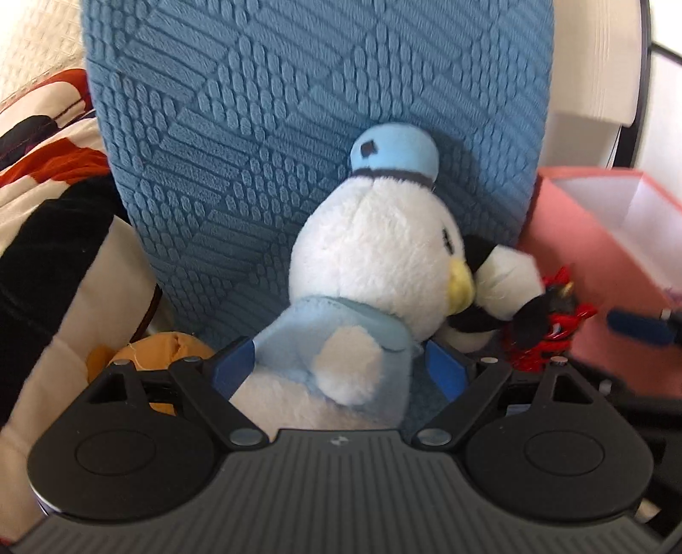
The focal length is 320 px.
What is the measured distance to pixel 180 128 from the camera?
0.174 metres

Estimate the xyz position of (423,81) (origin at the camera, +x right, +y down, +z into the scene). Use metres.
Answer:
(0.056, -0.135, 0.194)

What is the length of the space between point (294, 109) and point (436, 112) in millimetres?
103

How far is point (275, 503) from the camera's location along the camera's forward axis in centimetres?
4.2

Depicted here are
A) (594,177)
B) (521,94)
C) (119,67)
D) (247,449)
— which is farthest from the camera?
(594,177)

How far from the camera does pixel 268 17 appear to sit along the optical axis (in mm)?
160

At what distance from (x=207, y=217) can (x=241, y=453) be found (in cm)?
19.4

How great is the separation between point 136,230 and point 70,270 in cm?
6.1

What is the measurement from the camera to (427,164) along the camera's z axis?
0.219m

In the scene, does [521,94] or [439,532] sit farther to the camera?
[521,94]

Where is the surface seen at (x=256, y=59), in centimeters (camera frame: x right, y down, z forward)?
(-5.8, -14.0, 17.3)

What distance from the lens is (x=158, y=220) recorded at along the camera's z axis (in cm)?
20.3

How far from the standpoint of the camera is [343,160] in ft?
0.743

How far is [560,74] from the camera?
246 millimetres

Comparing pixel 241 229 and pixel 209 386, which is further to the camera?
pixel 241 229

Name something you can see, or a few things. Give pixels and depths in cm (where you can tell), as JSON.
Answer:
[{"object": "striped blanket", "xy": [43, 171]}, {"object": "white duck plush", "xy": [375, 264], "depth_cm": 17.9}, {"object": "blue quilted cushion", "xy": [299, 128], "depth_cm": 20.0}]

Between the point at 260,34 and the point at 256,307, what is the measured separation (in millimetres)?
206

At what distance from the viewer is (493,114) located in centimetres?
21.2
